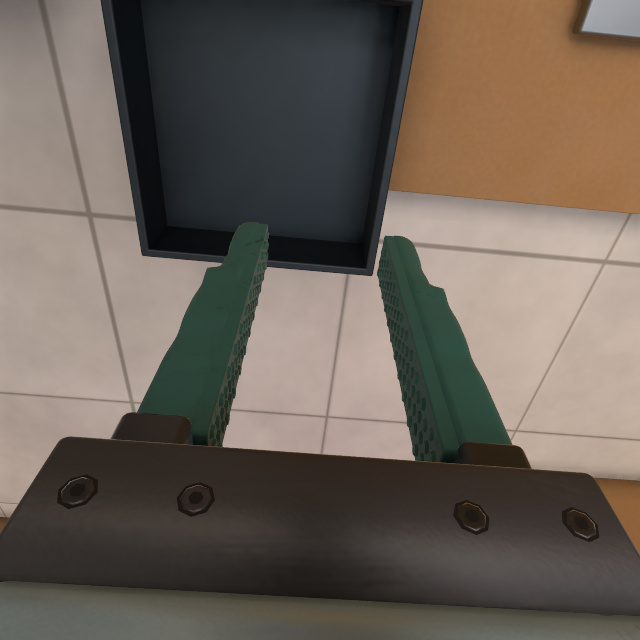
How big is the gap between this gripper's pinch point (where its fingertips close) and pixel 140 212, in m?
0.255

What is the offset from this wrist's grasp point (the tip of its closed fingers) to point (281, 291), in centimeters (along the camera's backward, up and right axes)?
(-37.0, 0.8, -5.0)

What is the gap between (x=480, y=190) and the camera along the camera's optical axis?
410mm

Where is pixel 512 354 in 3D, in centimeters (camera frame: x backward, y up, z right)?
(-58.9, -4.8, 26.5)

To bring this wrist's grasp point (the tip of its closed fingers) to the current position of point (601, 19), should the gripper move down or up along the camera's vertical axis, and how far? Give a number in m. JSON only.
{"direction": "up", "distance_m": 0.199}

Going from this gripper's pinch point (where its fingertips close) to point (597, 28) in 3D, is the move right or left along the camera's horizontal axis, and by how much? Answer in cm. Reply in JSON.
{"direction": "right", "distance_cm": 20.9}

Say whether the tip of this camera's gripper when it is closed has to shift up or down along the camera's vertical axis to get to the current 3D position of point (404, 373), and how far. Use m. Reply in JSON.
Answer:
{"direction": "down", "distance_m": 0.042}

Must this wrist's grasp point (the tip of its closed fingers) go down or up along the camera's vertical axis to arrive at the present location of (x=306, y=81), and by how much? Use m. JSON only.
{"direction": "up", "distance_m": 0.169}

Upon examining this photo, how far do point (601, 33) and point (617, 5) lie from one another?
0.059 ft

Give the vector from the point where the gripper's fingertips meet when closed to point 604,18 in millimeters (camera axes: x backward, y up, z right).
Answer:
(-155, 199, 212)

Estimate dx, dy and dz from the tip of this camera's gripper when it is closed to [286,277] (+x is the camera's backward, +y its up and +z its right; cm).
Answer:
(-35.9, 2.5, -4.3)

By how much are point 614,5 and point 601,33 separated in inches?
0.69

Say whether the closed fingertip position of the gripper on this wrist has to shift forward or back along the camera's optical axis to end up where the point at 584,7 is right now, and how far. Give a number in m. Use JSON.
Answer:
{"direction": "forward", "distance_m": 0.155}

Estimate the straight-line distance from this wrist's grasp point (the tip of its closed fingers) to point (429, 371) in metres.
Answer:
0.082

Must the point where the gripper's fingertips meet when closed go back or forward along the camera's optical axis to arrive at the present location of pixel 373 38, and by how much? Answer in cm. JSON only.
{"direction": "forward", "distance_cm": 16.8}

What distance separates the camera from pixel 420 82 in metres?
0.359

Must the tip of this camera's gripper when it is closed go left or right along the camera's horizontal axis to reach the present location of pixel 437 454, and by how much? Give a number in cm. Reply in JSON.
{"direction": "right", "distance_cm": 2.1}

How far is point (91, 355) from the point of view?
60.1cm

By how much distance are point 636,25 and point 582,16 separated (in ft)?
0.137

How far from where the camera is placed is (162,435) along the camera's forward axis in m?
0.073
